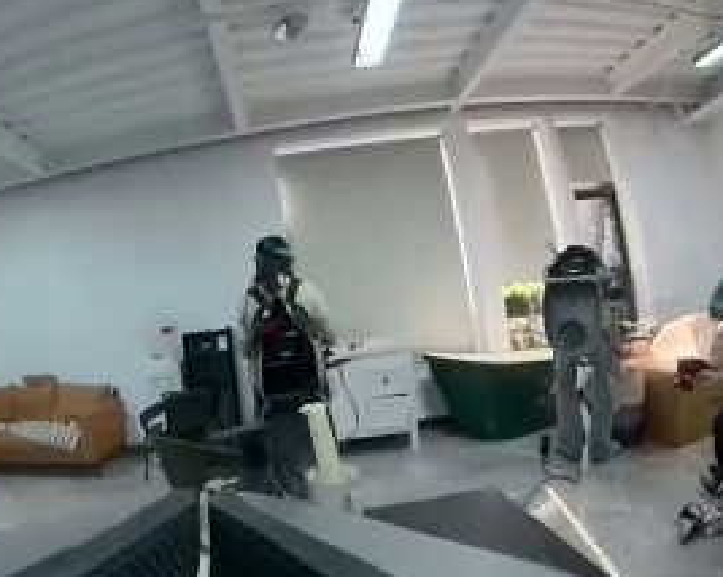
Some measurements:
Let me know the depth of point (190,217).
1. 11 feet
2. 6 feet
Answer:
1.
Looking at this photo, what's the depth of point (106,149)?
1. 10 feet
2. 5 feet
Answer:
1.
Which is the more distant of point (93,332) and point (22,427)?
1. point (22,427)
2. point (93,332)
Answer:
2.
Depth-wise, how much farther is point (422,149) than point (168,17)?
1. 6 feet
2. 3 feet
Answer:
1.
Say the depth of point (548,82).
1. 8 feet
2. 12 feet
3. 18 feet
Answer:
2.
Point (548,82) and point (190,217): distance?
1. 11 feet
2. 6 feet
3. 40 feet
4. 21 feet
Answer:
1.
